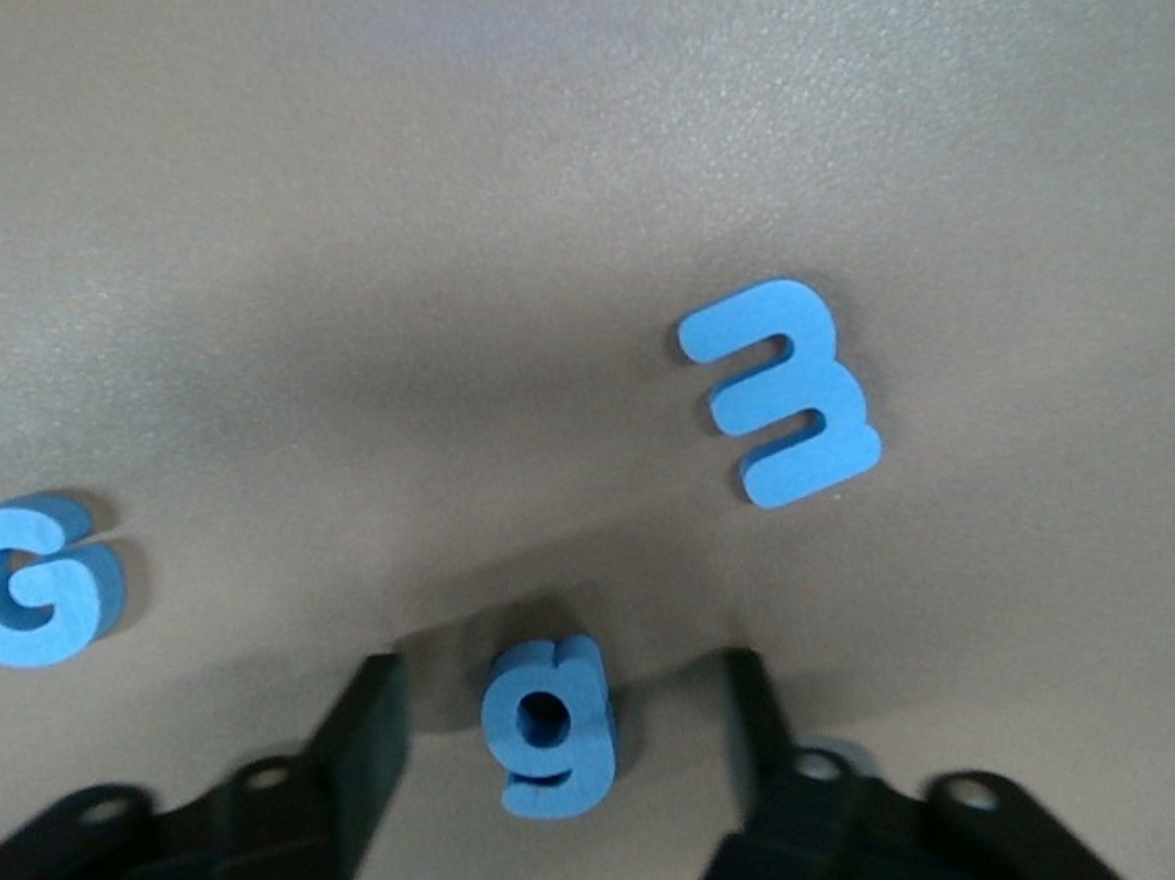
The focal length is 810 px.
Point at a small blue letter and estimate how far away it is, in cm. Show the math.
Location: (828, 452)
Endpoints: (738, 291), (825, 486)
Apparent size = √((825 - 738)² + (486 - 291)²) = 214 px
Physical size ≈ 3.6 cm
Depth = focal length × physical size / apparent size = 810 × 3.6 / 214 = 13.6 cm
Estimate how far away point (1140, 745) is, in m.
0.152
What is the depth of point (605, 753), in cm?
14.9
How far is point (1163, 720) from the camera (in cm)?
15.0
